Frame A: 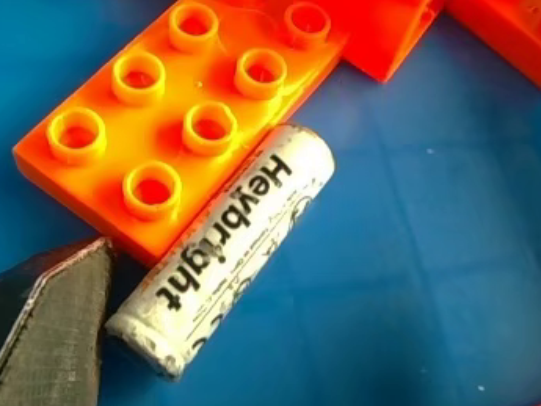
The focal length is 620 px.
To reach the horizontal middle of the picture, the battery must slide right.
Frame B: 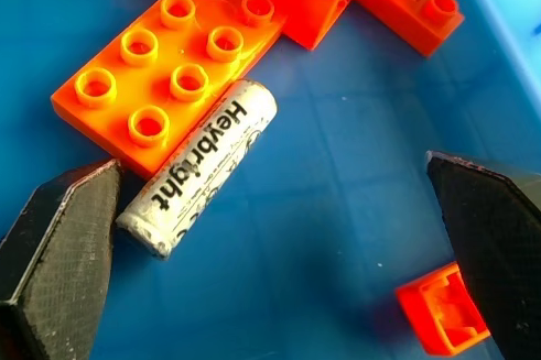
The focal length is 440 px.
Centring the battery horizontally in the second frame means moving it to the right.
